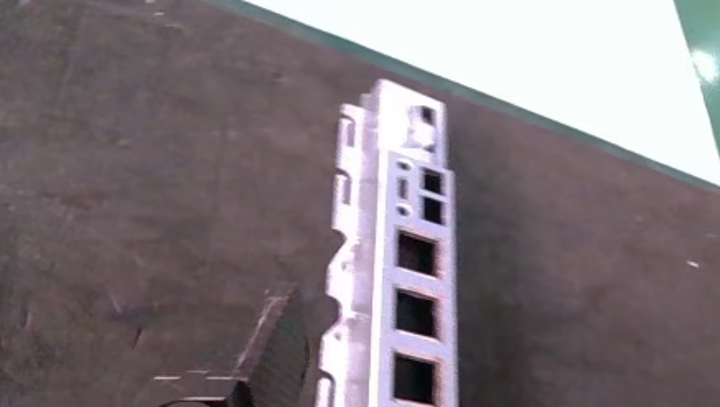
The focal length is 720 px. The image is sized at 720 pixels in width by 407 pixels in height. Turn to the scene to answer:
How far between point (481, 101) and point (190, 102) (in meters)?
0.13

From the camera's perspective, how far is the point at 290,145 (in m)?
0.25

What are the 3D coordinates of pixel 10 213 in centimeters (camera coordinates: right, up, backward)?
(-8.8, -0.3, -19.9)

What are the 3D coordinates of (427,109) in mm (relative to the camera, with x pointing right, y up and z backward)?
(25, 33, -259)

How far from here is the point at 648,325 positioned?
0.909 ft

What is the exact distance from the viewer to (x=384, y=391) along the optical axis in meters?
0.19

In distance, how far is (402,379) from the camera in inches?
7.68

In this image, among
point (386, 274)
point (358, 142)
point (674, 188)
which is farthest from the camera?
point (674, 188)

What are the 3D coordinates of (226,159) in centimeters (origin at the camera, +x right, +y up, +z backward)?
(-4.0, 1.3, -23.6)

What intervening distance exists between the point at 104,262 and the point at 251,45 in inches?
3.99

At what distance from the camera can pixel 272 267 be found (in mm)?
221

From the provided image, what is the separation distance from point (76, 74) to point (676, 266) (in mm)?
244

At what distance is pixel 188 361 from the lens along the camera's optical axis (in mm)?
195

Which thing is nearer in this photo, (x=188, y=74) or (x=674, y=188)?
(x=188, y=74)

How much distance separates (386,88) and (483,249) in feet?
0.22

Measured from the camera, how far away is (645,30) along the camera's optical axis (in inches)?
24.64

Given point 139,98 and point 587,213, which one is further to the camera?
point 587,213

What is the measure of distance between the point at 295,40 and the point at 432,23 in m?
0.22

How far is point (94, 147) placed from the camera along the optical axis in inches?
8.62

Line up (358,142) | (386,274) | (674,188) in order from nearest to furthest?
(386,274), (358,142), (674,188)

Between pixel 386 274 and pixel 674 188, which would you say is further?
pixel 674 188

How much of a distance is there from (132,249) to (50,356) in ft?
0.12

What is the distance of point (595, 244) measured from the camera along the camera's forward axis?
0.950 ft
